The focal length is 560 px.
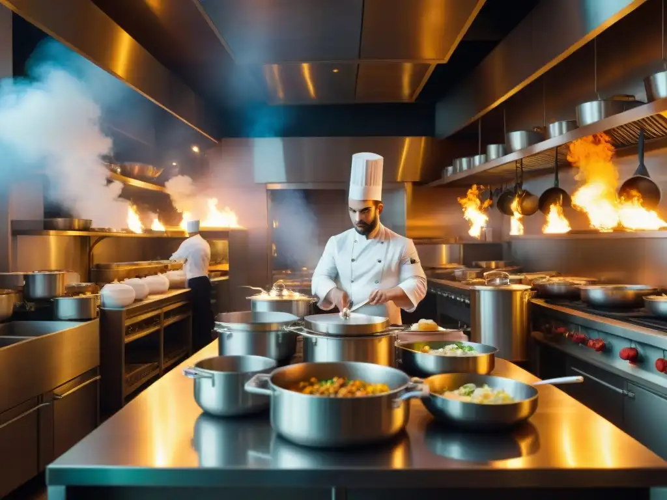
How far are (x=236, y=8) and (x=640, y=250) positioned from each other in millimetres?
2872

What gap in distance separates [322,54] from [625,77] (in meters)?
2.09

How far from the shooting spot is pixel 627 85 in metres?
3.65

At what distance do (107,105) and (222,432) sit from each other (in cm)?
420

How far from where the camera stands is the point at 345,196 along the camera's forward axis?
687cm

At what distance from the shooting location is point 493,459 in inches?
45.7

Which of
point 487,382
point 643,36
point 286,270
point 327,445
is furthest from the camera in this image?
point 286,270

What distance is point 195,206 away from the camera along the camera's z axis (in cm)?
681

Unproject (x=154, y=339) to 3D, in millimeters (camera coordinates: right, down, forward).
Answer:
(-1705, 851, 5312)

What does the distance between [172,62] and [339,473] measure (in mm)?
5151

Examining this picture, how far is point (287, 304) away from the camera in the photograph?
2.67 metres

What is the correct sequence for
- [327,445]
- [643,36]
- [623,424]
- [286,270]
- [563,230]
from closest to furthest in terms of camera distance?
[327,445], [623,424], [643,36], [563,230], [286,270]

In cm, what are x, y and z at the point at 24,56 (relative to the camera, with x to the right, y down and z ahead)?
(-215, -135, 390)

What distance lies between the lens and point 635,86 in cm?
358

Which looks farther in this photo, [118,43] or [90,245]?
[90,245]

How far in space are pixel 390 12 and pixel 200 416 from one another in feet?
6.36

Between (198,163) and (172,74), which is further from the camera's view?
(198,163)

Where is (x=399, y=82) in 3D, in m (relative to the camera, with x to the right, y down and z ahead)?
(0.51, -1.29, 4.30)

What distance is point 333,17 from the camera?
2.52m

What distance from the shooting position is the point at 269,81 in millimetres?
4230

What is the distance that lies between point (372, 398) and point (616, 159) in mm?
3359

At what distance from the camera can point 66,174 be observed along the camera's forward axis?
14.2ft

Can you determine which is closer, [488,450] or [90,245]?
[488,450]
